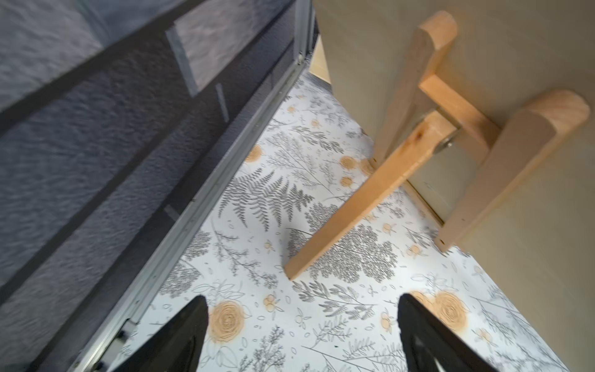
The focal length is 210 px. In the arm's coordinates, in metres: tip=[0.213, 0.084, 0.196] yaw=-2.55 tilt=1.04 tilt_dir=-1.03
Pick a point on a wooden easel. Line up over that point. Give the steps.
Wooden easel: pixel (507, 152)
Where the gripper would land: (289, 317)
Error right in the image ≈ 0.110 m
Error up in the image ≈ 0.065 m
Image right, in the arm's axes = (cos(yaw), sin(yaw)) = (cos(-2.55), sin(-2.55)) = (-0.830, -0.558)
Image up, in the arm's axes = (-sin(yaw), cos(yaw)) = (0.558, -0.830)
Move = error right × image right + error up × image up = 0.110 × (-0.830, -0.558) + 0.065 × (0.558, -0.830) = (-0.055, -0.115) m
Goal = tip + move = (0.213, 0.084) + (-0.055, -0.115) = (0.158, -0.031) m
Length of the move = √((-0.055)² + (-0.115)²) = 0.127 m
Lined up before moving (within 0.02 m)? 0.127 ≥ 0.02, so no
